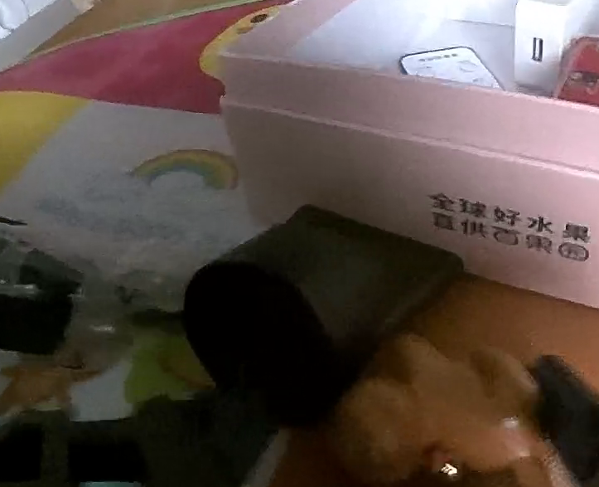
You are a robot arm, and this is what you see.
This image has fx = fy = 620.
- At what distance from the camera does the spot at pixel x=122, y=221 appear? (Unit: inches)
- Roughly 10 in.
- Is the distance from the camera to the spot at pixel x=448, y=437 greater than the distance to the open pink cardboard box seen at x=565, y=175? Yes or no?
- no
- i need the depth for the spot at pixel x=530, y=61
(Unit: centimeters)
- Approximately 26 cm.
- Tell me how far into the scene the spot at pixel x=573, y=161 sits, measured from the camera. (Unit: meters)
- Close to 0.15 m.
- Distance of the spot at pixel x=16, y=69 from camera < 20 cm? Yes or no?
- no
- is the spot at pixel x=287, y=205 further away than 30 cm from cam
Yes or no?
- no
